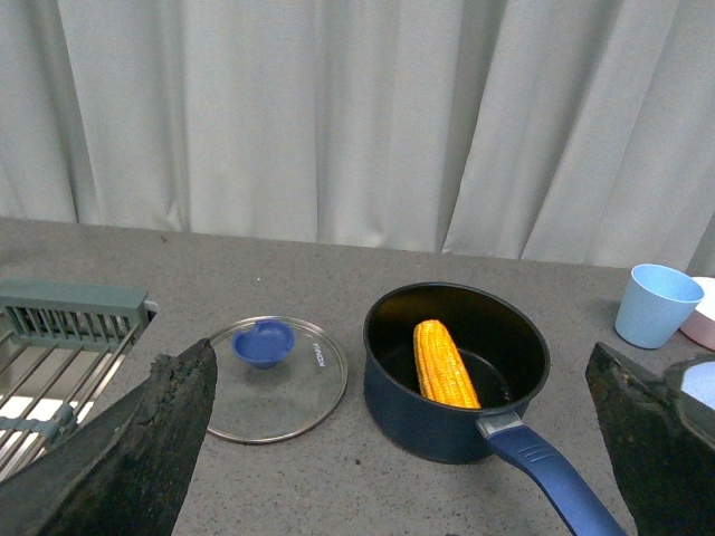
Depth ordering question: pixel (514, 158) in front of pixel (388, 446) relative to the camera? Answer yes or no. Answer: no
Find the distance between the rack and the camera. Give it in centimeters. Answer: 59.5
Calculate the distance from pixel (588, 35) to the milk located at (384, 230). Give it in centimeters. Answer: not in view
